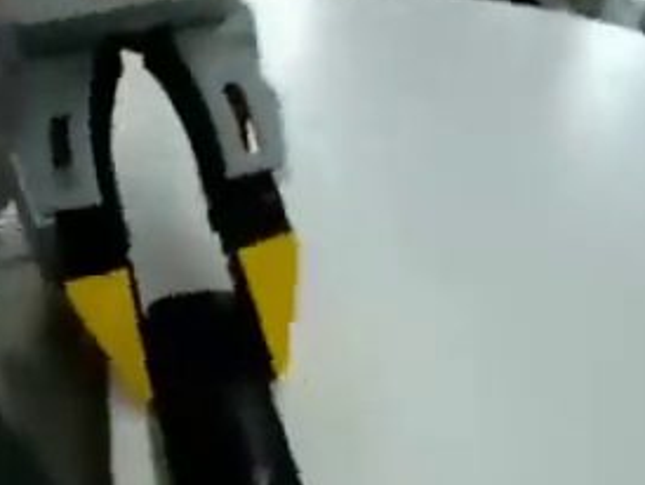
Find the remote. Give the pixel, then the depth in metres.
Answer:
[222, 450], 0.129 metres

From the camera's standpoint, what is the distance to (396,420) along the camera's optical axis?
0.541 feet

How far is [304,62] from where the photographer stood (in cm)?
42.6

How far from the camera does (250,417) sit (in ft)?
0.456

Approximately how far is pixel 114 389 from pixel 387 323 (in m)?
0.108

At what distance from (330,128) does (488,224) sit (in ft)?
0.411

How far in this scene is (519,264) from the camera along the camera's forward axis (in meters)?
0.235

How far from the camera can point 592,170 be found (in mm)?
326

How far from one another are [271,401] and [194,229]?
0.361 ft

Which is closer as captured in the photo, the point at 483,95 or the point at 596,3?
the point at 483,95

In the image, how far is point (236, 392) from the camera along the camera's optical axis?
14.5 cm

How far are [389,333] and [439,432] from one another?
4.6cm

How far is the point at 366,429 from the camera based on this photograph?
0.526ft

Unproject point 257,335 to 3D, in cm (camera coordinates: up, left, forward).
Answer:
(-3.1, 2.1, 16.2)

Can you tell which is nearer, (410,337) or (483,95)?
(410,337)

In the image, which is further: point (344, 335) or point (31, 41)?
point (344, 335)

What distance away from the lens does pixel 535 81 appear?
462 millimetres

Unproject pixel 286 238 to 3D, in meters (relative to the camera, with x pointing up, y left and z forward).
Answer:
(0.001, 0.011, 0.156)
